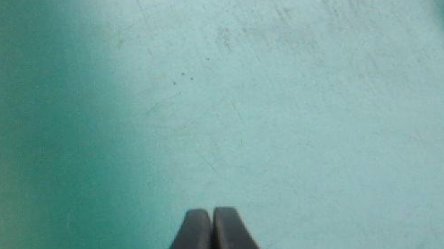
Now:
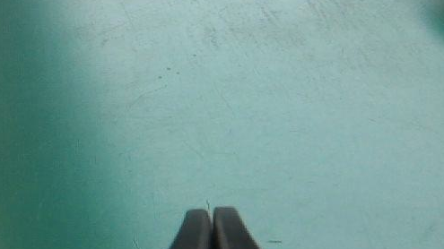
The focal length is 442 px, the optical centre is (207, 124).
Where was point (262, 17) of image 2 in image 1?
[275, 15]
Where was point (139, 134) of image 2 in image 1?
[156, 144]
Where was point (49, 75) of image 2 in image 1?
[70, 79]
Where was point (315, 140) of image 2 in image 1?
[320, 153]
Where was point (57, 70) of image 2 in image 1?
[77, 73]
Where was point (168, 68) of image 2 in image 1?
[182, 73]
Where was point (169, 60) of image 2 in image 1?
[184, 64]
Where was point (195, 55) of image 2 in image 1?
[208, 58]
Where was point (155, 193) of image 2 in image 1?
[172, 205]
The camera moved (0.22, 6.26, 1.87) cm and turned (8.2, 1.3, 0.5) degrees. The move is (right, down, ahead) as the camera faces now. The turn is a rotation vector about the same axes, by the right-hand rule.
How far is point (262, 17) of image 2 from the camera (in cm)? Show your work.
Match in image 1: (275, 15)
Lens distortion: small
Corrected for the turn = (275, 15) rotated by (-8.2, -1.3, -0.5) degrees = (263, 80)
Disparity in y = 80 − 17 = 63 px
Pixels from centre = 80 − 124 = -44 px
Depth = (focal length × move down − pixels from centre × move ahead) / disparity = (442 × 6.26 − (-44) × 1.87) / 63 = (2766.92 − (-82.28)) / 63 = 2849.2 / 63 = 45.2 cm
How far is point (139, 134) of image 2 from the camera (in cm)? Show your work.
Match in image 1: (156, 144)
Lens distortion: small
Corrected for the turn = (156, 144) rotated by (-8.2, -1.3, -0.5) degrees = (145, 209)
Disparity in y = 209 − 134 = 75 px
Pixels from centre = 209 − 124 = 85 px
Depth = (focal length × move down − pixels from centre × move ahead) / disparity = (442 × 6.26 − 85 × 1.87) / 75 = (2766.92 − 158.95) / 75 = 2607.97 / 75 = 34.8 cm
